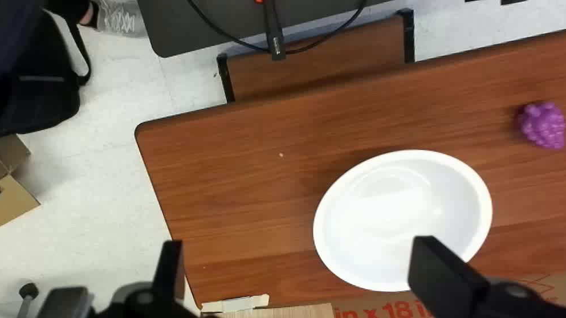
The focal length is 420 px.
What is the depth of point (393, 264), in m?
0.612
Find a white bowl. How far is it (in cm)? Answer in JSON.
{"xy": [412, 192], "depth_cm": 57.1}
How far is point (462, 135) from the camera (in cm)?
53.1
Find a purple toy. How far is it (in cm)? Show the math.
Pixel: (541, 120)
Endpoints: (542, 102), (542, 146)
Span in pixels = 146 - 102 = 44 px
Actual span: about 5.2 cm
Depth = focal length * actual span / span in pixels = 420 * 5.2 / 44 = 49.6 cm
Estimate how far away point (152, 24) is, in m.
0.515
